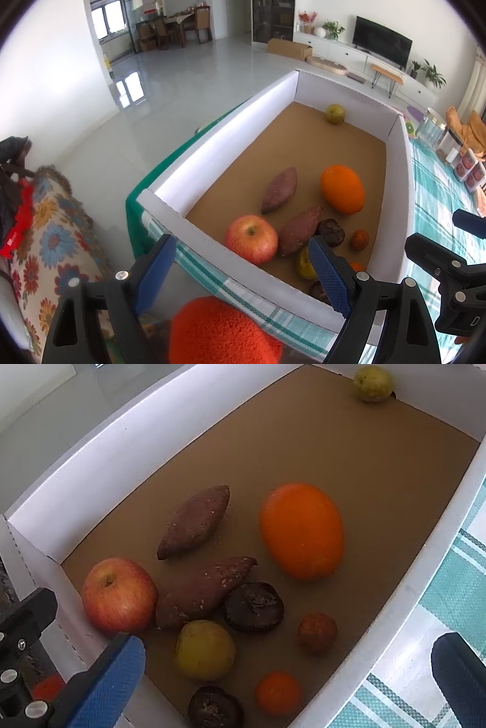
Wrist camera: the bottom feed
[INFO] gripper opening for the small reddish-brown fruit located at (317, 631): 0.030 m
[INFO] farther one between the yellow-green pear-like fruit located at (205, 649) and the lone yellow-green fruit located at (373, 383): The lone yellow-green fruit
